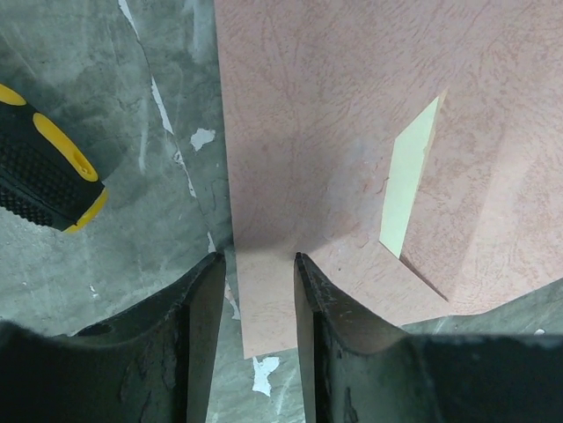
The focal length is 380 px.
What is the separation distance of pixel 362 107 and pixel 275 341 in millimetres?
118

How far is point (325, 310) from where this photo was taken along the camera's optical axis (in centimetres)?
8.7

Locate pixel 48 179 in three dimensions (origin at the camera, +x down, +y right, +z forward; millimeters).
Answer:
(-8, -60, 96)

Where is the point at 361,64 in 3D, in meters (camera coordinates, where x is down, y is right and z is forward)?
(-0.047, 0.026, 0.123)

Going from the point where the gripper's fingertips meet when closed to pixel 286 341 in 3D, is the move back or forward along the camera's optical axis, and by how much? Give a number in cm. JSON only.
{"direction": "forward", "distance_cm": 3.9}

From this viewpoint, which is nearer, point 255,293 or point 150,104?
point 150,104

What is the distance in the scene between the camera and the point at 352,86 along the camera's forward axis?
0.126 meters

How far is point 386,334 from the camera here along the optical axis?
0.072 meters

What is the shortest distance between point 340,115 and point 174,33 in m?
0.058

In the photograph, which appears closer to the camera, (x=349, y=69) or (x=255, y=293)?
(x=349, y=69)

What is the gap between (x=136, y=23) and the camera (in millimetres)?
103

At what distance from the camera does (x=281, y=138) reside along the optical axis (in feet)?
0.427

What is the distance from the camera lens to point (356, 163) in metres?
0.141

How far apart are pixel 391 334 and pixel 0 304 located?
0.143 metres

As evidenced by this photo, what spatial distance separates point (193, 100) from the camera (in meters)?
0.117

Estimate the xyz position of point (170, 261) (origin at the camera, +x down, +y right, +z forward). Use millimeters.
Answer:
(19, -43, 147)

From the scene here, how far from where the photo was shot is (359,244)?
0.163 m

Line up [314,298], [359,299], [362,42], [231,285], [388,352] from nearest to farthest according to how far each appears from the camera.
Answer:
1. [388,352]
2. [314,298]
3. [362,42]
4. [231,285]
5. [359,299]

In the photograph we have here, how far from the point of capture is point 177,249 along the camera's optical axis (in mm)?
144

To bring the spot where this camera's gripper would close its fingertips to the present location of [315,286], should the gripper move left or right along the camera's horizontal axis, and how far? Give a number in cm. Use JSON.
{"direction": "right", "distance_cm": 1.8}

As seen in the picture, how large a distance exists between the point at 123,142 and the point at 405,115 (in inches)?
3.78

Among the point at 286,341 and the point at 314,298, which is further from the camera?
the point at 286,341

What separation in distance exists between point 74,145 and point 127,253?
0.049m

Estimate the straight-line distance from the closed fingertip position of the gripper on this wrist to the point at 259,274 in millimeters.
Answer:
14

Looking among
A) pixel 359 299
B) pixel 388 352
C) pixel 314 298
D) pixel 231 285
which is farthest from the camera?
pixel 359 299

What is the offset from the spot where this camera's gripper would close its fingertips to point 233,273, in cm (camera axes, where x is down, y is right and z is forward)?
(0.7, -1.1, 0.9)
